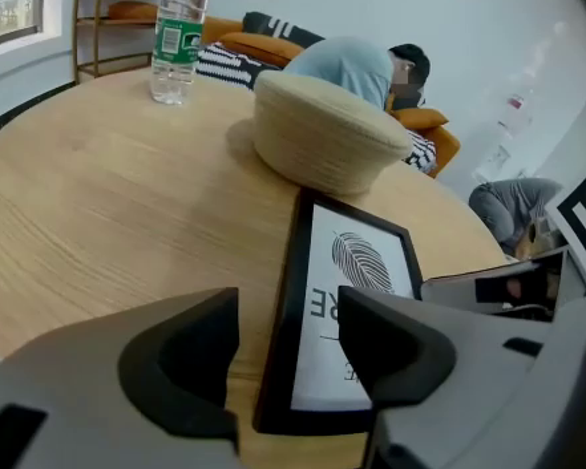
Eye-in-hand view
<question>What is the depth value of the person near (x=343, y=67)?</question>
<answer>589 mm</answer>
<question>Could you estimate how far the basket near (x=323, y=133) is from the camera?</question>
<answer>177 mm</answer>
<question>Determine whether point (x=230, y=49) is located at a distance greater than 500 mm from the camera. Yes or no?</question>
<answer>Yes</answer>
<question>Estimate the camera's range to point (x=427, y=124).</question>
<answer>1126 mm</answer>
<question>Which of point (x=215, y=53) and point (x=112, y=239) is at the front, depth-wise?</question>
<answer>Point (x=112, y=239)</answer>
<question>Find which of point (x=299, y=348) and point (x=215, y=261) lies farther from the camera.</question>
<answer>Point (x=215, y=261)</answer>
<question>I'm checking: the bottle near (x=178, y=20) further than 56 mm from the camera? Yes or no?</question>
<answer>Yes</answer>
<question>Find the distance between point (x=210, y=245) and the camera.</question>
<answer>155 mm</answer>
